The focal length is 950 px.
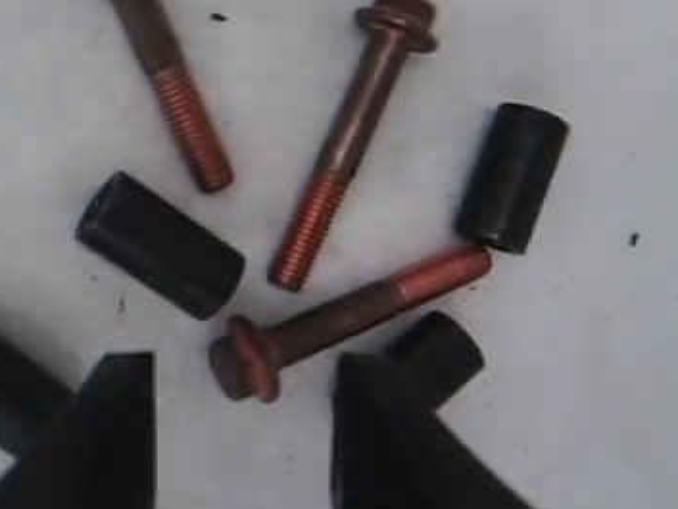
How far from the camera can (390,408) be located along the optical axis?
0.335 feet

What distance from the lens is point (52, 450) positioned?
0.295ft

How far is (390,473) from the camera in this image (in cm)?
9.1

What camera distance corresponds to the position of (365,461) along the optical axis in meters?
0.10

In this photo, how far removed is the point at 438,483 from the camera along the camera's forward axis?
0.09 m

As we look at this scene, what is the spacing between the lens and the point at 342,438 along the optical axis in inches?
4.34

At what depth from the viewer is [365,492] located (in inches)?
3.96
